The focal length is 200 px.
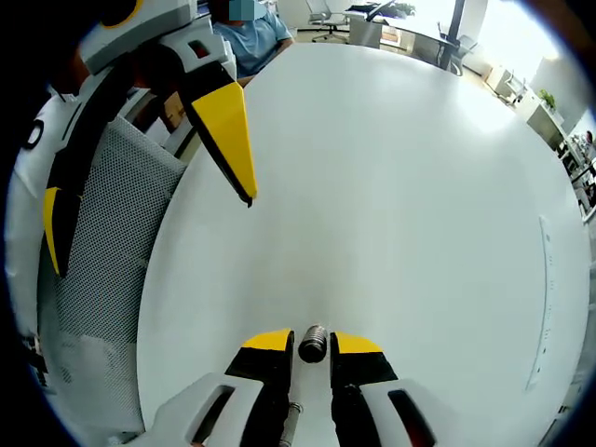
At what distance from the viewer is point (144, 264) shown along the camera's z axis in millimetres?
197

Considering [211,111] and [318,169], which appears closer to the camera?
[211,111]

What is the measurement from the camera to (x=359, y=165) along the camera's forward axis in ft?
0.63

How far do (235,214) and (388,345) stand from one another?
18.5 centimetres

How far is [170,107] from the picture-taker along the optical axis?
94.5 cm

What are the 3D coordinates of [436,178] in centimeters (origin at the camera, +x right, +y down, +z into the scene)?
(14.7, -6.8, 18.2)

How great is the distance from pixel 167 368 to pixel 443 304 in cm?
29.1

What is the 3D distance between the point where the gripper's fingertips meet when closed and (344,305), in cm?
3.9

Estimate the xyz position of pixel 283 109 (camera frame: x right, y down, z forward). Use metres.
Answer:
(-0.032, -0.179, 0.230)

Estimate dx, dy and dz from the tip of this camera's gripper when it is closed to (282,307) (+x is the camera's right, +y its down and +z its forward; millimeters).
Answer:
(-24, -4, 30)

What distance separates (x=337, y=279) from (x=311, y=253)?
0.03 m

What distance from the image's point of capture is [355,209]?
0.18 meters

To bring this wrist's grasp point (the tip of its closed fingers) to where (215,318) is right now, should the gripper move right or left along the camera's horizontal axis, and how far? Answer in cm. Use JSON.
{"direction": "left", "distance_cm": 8.7}

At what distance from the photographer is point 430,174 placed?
18.4 centimetres

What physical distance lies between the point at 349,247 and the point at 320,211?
0.136 feet

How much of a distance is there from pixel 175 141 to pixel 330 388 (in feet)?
5.22

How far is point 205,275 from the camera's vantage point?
0.17 metres

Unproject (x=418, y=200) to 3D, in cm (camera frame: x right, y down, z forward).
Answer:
(11.4, -3.8, 17.5)

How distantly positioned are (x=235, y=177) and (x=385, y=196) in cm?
15.5

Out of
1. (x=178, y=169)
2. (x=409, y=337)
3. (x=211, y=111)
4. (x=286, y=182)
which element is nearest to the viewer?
(x=211, y=111)

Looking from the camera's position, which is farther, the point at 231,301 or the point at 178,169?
the point at 178,169

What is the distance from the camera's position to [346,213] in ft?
0.58

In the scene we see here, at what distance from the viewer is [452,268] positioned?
5.98 inches

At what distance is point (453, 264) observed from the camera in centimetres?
15.3

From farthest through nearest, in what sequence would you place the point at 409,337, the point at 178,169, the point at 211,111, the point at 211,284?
1. the point at 178,169
2. the point at 211,284
3. the point at 409,337
4. the point at 211,111

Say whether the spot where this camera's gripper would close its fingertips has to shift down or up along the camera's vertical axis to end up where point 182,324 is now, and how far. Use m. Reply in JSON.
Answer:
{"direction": "down", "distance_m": 0.024}

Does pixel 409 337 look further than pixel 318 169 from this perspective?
No
